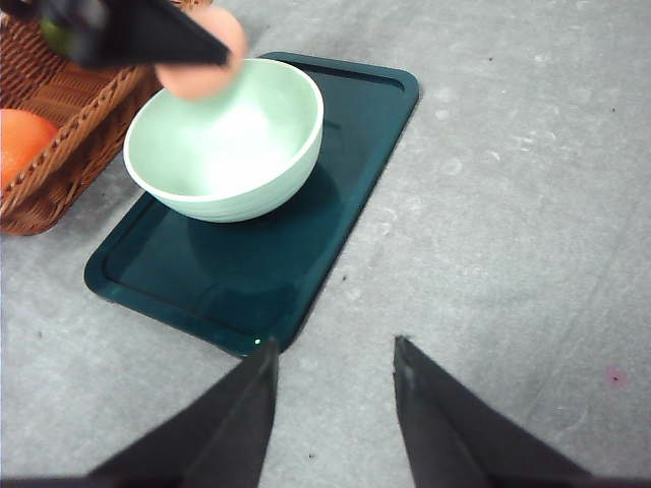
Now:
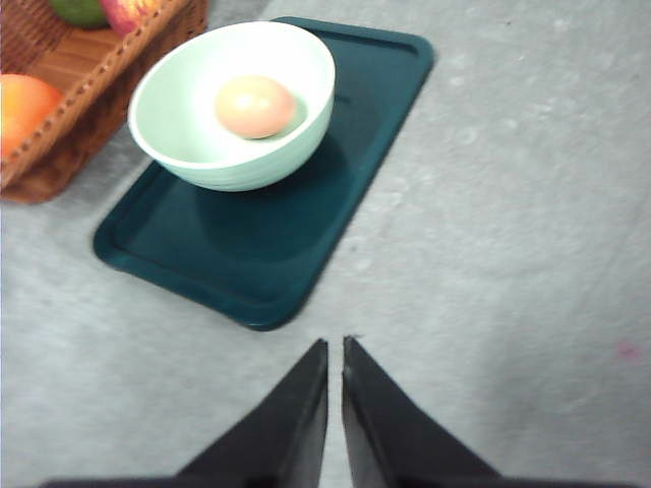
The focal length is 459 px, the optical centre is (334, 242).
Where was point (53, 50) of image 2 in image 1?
[47, 83]
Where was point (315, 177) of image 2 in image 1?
[307, 207]
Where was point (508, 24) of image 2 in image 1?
[490, 60]
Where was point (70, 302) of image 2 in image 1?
[62, 335]
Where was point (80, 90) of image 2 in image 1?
[74, 124]
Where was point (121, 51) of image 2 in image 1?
[115, 85]
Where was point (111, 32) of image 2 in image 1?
hidden
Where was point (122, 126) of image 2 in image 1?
[115, 159]
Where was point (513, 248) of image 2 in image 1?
[500, 276]
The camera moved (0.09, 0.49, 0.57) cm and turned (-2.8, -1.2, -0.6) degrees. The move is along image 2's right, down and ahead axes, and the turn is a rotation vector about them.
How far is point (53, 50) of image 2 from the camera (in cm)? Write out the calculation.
Same point in image 1: (47, 83)
Lens distortion: small
Without the rotation = (47, 83) rotated by (2.8, 1.2, 0.6) degrees = (57, 57)
Disparity in y = 57 - 50 = 7 px, too small to triangulate
Estimated depth ≈ 44.6 cm
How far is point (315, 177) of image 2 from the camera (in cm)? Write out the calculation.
Same point in image 1: (307, 207)
Lens distortion: small
Without the rotation = (307, 207) rotated by (2.8, 1.2, 0.6) degrees = (317, 184)
Disparity in y = 184 - 177 = 7 px, too small to triangulate
Estimated depth ≈ 32.1 cm
